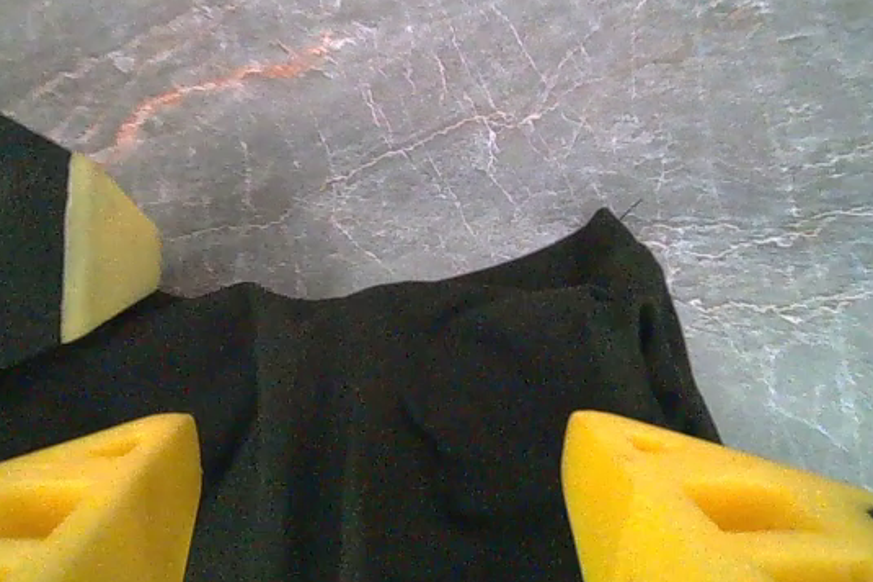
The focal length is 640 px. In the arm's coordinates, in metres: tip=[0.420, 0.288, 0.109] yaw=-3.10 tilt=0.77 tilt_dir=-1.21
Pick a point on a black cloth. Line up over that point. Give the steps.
Black cloth: at (381, 424)
Spot straight below the gripper: (454, 420)
Offset right in the picture ~ -0.017 m
Offset up in the picture ~ -0.001 m
Picture right, in the arm's axes = (cos(yaw), sin(yaw)) = (cos(-3.10), sin(-3.10)) = (-0.999, -0.042)
Picture up, in the arm's axes = (-sin(yaw), cos(yaw)) = (0.042, -0.999)
Move = offset right * picture right + offset up * picture up = -0.017 * (-0.999, -0.042) + (-0.001) * (0.042, -0.999) = (0.017, 0.002) m
Goal = tip + move = (0.420, 0.288) + (0.017, 0.002) = (0.437, 0.290) m
Length of the move = sqrt(0.017**2 + 0.002**2) = 0.017 m
Lined up to begin with (within 0.02 m)? 0.017 < 0.02, so yes
